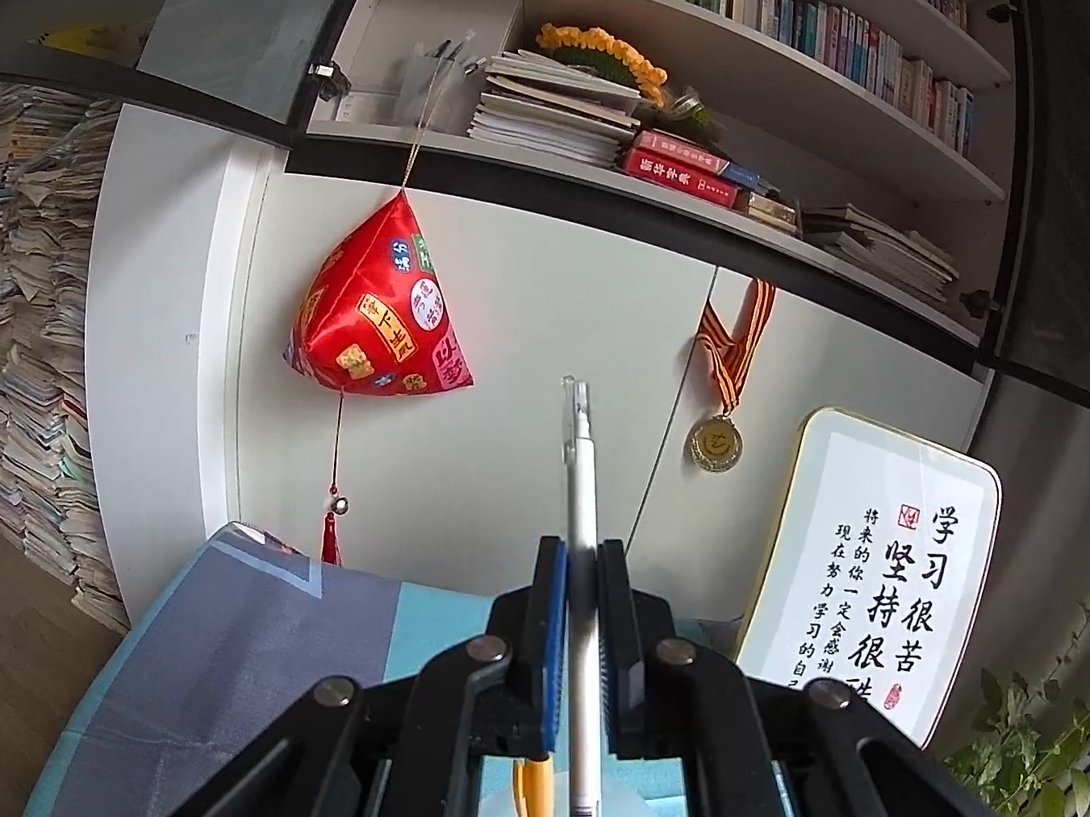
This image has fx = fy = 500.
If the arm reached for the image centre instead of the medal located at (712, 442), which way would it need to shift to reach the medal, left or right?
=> Right.
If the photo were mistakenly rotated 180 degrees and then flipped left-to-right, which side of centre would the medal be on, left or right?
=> Right.
